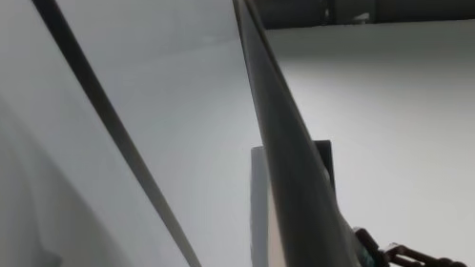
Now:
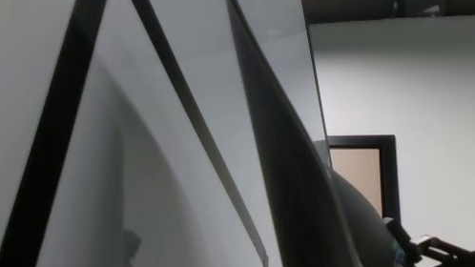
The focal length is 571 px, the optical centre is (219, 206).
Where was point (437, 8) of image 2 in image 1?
[367, 15]
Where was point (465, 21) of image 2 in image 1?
[394, 28]
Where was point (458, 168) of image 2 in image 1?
[391, 171]
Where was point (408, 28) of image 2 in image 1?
[340, 35]
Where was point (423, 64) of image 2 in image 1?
[354, 70]
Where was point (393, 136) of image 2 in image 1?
[329, 142]
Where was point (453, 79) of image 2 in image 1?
[384, 85]
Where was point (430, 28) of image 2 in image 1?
[361, 35]
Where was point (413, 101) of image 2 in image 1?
[346, 107]
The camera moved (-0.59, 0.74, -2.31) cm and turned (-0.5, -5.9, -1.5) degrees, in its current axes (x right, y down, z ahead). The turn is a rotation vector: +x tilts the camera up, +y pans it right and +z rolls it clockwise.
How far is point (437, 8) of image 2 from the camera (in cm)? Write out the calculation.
Same point in image 1: (367, 15)
Lens distortion: small
With the camera's turn undone = (367, 15) rotated by (0.5, 5.9, 1.5) degrees = (438, 8)
Shift in x = 438 - 437 = 1 px, too small to triangulate
Depth by eye: about 213.0 cm
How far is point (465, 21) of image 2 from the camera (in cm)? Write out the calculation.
Same point in image 1: (394, 28)
Lens distortion: small
With the camera's turn undone = (394, 28) rotated by (0.5, 5.9, 1.5) degrees = (466, 21)
Shift in x = 466 - 465 = 1 px, too small to triangulate
Depth by eye: about 213.5 cm
